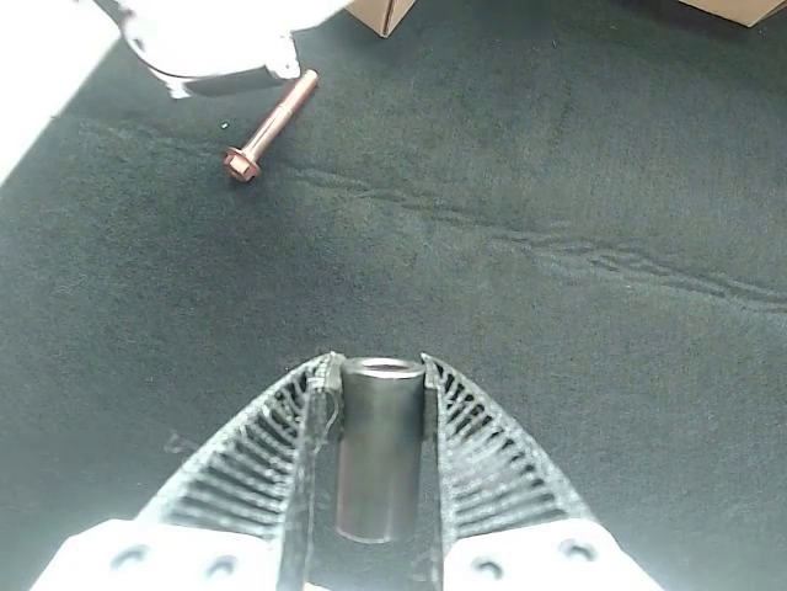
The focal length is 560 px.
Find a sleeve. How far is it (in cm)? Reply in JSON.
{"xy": [380, 448], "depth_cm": 13.2}
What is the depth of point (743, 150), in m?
0.376
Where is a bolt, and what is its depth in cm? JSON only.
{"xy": [271, 126], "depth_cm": 32.3}
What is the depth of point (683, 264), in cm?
35.3
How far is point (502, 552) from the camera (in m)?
0.077
